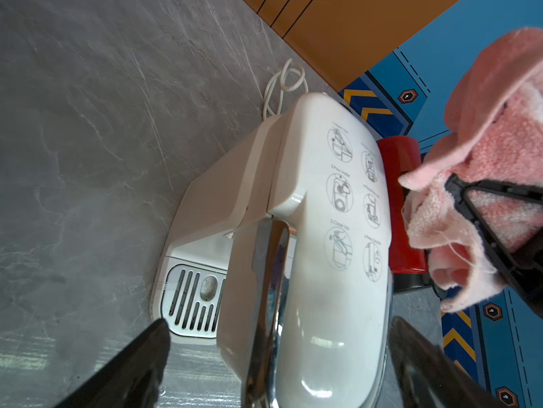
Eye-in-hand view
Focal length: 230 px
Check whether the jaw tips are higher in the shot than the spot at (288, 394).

yes

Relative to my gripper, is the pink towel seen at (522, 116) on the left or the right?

right

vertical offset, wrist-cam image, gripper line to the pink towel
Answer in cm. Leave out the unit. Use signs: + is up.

+7.0

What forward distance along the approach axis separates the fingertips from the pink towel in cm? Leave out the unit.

6.9

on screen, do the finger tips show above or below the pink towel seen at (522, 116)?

below

